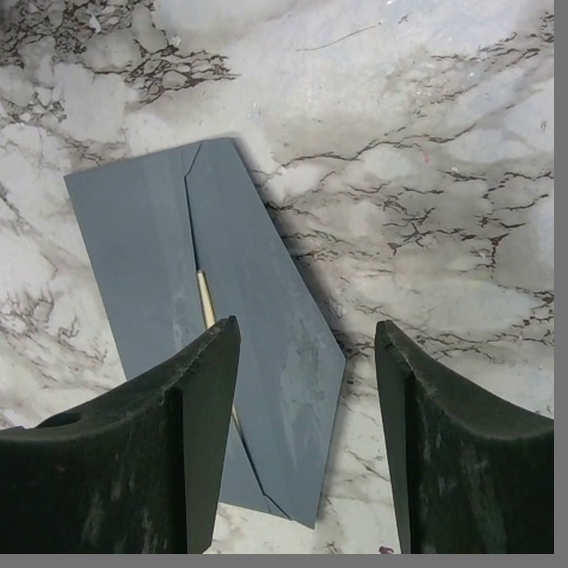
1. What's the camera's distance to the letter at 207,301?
25.6 centimetres
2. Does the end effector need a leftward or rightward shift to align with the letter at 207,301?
left
